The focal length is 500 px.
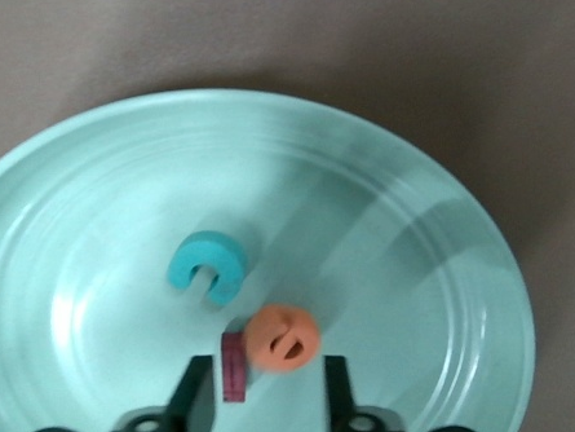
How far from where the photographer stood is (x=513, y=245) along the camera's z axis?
0.173 meters

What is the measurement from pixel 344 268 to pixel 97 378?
0.099 metres

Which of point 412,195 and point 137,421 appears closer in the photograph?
point 137,421

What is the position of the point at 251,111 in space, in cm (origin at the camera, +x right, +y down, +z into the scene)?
(-1.0, -2.8, 13.4)

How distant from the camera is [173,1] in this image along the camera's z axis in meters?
0.142

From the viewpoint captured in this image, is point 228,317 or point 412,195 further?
point 228,317

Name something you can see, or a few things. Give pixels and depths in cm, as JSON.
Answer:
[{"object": "green plate", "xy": [424, 228], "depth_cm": 15.5}]

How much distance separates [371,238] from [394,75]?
51 mm

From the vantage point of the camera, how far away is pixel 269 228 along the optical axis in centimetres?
16.2

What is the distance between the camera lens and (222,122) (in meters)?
0.138

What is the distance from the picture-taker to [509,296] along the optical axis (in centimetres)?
15.5

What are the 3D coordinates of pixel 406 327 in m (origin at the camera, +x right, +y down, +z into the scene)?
(0.041, 0.039, 0.175)

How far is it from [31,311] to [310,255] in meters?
0.096

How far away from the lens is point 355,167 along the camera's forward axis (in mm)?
147

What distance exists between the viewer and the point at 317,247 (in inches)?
6.48

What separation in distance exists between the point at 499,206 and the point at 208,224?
9.7 cm

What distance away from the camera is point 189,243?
0.526 feet

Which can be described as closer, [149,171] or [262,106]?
[262,106]
